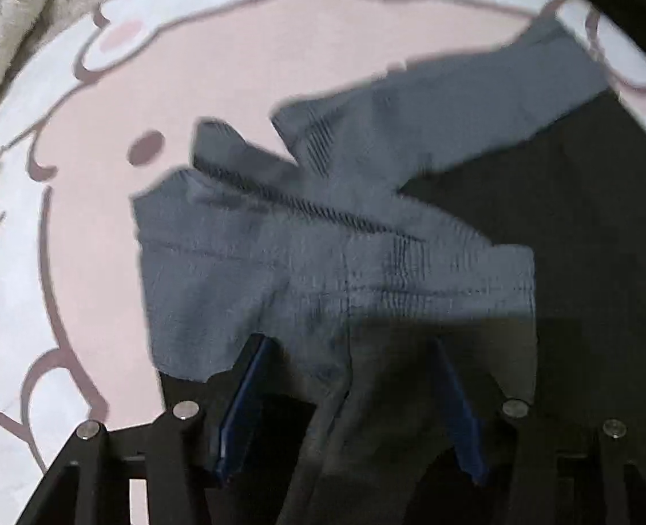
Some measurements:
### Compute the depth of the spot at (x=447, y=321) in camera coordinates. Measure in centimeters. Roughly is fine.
11 centimeters

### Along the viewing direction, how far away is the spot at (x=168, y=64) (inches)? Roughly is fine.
7 inches

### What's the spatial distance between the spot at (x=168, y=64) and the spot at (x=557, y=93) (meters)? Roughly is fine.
0.23 meters

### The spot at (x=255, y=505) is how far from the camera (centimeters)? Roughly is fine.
10 centimeters

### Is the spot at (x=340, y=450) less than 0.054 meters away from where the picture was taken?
no

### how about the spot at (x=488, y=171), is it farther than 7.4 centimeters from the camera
yes

